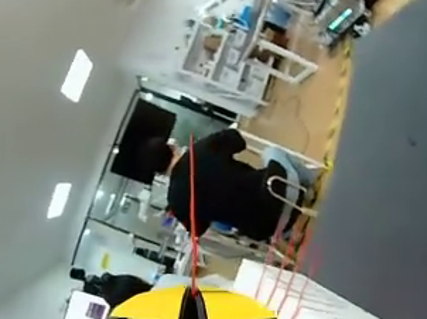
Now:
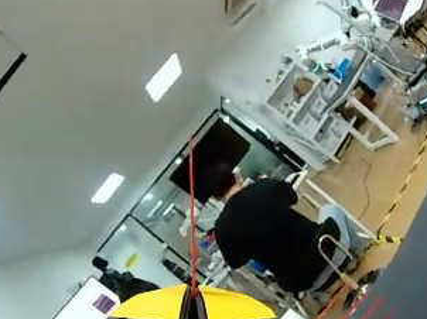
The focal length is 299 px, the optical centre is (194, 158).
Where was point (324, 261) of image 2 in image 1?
[280, 202]
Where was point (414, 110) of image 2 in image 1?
[327, 36]
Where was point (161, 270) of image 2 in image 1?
[136, 260]
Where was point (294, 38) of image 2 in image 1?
[192, 1]
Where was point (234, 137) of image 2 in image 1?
[158, 111]
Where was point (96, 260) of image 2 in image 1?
[73, 272]
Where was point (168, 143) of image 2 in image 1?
[101, 136]
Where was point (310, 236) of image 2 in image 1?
[259, 183]
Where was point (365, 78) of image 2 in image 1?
[272, 18]
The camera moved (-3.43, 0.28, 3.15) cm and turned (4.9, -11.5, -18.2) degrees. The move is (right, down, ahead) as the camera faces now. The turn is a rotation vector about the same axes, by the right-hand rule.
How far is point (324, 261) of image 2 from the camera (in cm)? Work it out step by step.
In image 1: (280, 202)
Lens distortion: too large to triangulate
Depth ≈ 129.2 cm
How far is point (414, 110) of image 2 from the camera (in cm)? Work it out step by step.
In image 1: (327, 36)
Lens distortion: too large to triangulate
Depth ≈ 214.6 cm
